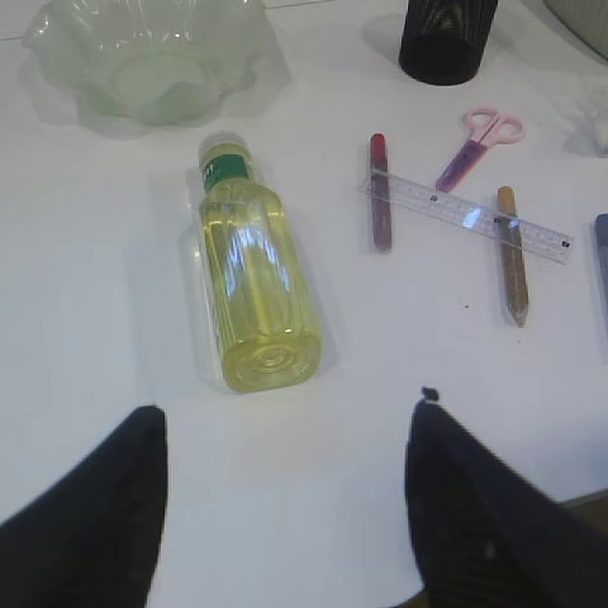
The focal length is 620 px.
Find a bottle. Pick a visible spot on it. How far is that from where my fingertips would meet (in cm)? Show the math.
Where the fingertips would meet: pixel (287, 447), depth ~ 12.0 cm
Bottle: pixel (267, 326), depth ~ 36.4 cm
Forward = object depth - fingertip depth = 36.4 - 12.0 = 24.4 cm
Right of the fingertips ~ -0.7 cm
Down from the fingertips ~ -0.7 cm
Total distance = sqrt(forward**2 + right**2 + down**2) = sqrt(24.4**2 + (-0.7)**2 + (-0.7)**2) = 24.4 cm
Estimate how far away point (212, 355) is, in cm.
41.0
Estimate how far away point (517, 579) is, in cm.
6.9
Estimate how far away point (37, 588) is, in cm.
6.5
